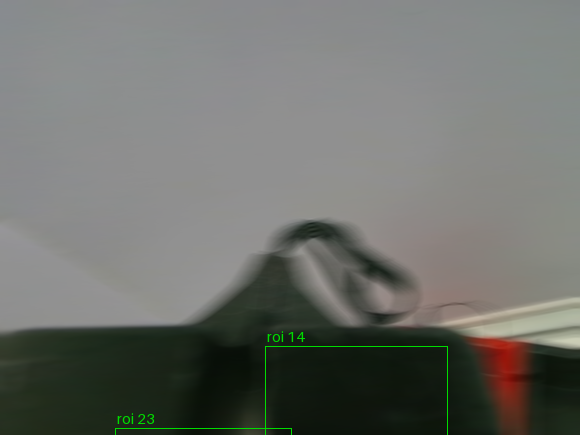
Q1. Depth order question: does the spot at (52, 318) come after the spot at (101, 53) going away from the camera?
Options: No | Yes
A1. Yes

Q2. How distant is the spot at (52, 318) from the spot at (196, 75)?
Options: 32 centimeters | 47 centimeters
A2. 32 centimeters

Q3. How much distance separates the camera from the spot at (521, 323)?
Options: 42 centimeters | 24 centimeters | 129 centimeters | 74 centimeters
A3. 42 centimeters

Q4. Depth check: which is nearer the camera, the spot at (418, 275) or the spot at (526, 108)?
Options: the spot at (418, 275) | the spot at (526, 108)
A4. the spot at (526, 108)

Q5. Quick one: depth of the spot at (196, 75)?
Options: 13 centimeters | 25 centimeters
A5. 25 centimeters

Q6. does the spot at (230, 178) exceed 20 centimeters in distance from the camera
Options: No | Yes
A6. Yes

